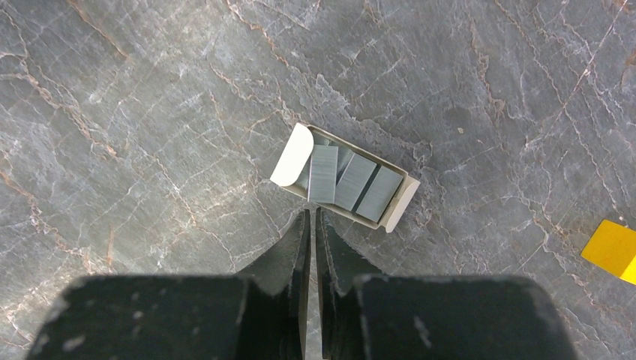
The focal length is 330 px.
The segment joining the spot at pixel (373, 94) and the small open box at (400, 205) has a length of 5.5 cm.
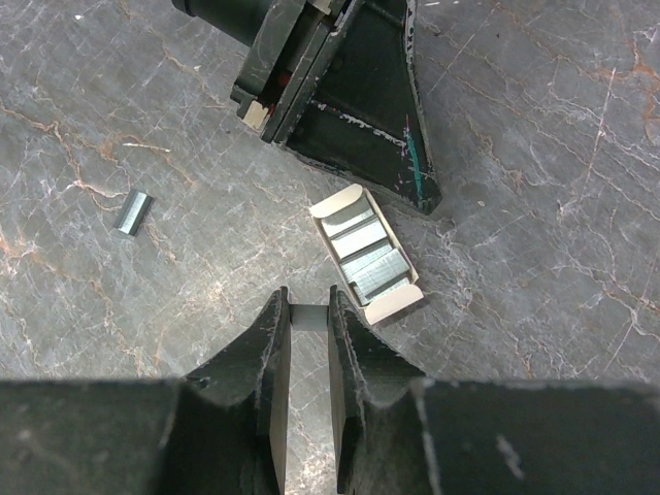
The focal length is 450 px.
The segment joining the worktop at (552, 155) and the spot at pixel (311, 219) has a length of 12.8 cm.
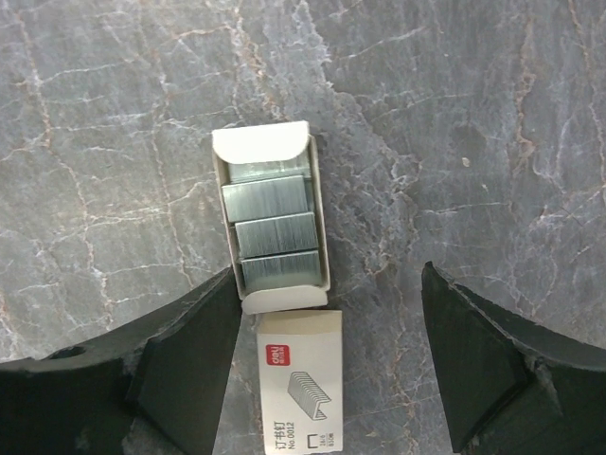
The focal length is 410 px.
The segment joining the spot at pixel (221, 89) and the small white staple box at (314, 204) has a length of 4.9 cm.
